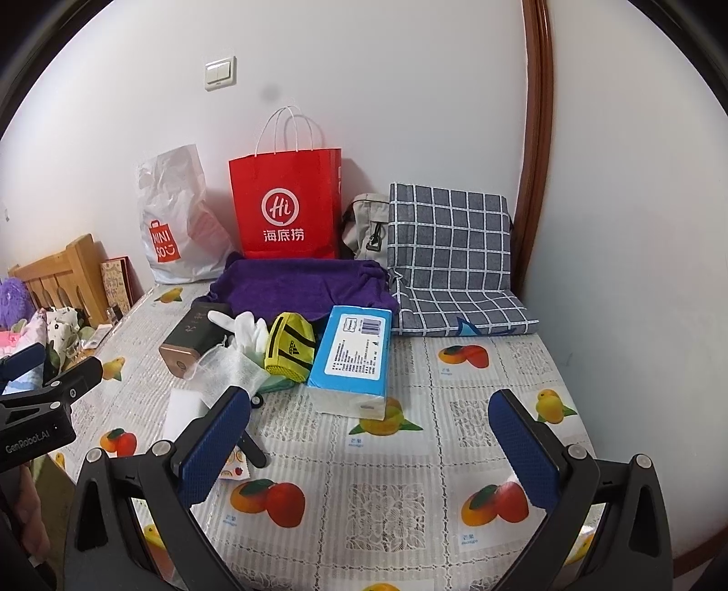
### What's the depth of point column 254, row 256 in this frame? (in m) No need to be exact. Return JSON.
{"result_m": 0.62}

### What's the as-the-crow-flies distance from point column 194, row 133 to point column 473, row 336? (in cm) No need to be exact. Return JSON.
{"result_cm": 83}

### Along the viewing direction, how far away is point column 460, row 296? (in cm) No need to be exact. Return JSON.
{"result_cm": 54}

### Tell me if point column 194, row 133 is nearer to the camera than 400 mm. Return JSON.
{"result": false}

